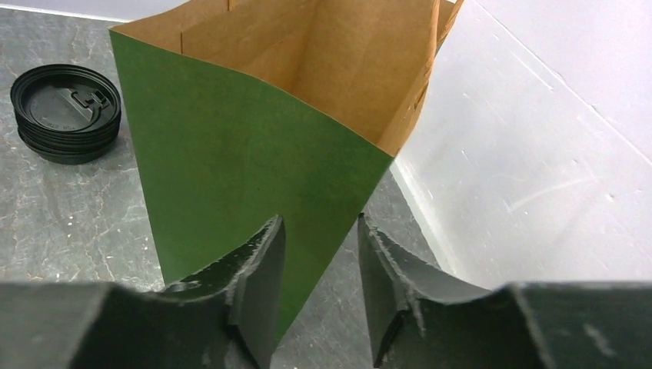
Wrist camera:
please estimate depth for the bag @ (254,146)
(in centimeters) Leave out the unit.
13.2

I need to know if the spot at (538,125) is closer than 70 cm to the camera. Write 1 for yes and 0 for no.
1

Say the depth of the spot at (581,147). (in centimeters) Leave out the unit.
31.0

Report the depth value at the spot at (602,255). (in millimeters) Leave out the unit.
297

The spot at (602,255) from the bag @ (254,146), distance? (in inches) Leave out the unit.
13.1

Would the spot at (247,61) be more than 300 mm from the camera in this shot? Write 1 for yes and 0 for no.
0

